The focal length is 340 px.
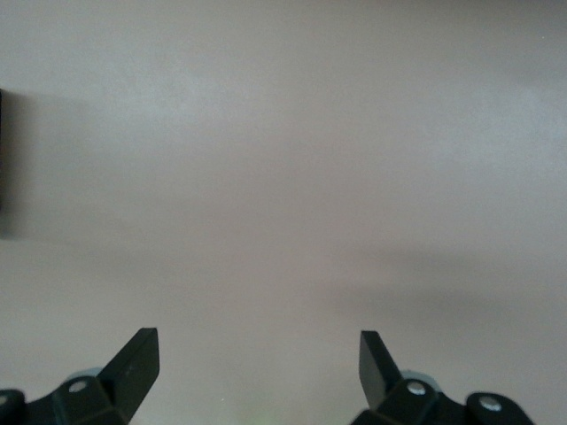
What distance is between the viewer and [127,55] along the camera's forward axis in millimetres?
544

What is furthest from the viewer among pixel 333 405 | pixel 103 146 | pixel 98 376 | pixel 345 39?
pixel 333 405

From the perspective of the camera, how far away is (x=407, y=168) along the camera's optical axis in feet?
1.82

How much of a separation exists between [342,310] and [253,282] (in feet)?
0.53

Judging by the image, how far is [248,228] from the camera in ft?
1.90

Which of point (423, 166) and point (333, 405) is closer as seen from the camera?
point (423, 166)

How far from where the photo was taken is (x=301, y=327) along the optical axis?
1.977 feet

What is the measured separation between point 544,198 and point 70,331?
85.4cm

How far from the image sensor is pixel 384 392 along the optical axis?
115mm

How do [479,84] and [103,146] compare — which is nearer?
[479,84]

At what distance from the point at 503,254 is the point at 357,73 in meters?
0.39

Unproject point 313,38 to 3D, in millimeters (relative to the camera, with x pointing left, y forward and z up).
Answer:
(-43, 530, 273)

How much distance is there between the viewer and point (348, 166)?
1.830ft

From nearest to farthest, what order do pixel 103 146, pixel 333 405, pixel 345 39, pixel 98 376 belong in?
pixel 98 376 → pixel 345 39 → pixel 103 146 → pixel 333 405

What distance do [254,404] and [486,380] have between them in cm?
42.0

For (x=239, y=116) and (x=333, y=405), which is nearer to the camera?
(x=239, y=116)

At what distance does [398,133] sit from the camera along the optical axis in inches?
21.54

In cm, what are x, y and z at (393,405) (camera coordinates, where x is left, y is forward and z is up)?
(-3.1, 9.9, -5.6)

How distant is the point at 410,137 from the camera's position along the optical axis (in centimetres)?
54.7

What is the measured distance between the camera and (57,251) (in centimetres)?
59.9

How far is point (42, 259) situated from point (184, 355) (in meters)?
0.30

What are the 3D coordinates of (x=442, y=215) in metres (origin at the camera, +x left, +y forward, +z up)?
(-0.259, 0.564, -0.003)

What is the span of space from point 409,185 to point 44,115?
61.4 centimetres
